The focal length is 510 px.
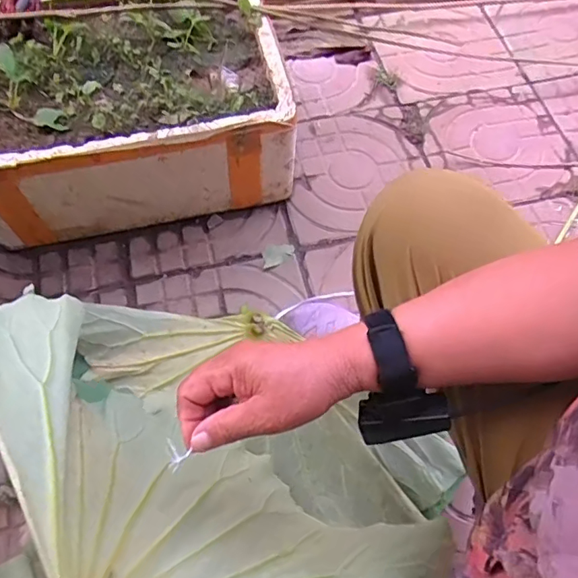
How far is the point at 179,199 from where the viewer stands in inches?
37.13

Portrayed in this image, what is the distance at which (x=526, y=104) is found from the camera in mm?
1281

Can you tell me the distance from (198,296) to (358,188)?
0.41 meters

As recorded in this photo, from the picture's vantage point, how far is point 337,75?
1281mm

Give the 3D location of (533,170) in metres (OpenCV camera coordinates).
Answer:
(0.536, -0.261, 1.130)

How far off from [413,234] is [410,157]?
758 mm

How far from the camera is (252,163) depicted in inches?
36.00

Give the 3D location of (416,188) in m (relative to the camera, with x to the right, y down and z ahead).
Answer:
(0.110, -0.087, 0.443)

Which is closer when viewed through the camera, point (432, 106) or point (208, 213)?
point (208, 213)

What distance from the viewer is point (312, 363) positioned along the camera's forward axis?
36.8 cm

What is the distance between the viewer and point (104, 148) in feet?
2.57

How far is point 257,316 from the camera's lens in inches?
29.76

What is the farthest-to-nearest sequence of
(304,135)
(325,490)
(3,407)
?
1. (304,135)
2. (325,490)
3. (3,407)

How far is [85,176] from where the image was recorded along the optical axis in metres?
0.83

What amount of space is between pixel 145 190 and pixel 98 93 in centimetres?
18.0

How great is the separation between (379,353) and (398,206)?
147mm

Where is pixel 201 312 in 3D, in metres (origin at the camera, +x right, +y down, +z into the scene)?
(-0.159, 0.042, 0.919)

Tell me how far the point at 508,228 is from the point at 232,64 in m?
0.70

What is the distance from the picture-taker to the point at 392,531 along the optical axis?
55.8 centimetres

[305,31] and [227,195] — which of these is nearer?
[227,195]

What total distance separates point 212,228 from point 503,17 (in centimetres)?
118.6

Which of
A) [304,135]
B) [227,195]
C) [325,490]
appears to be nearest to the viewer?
[325,490]
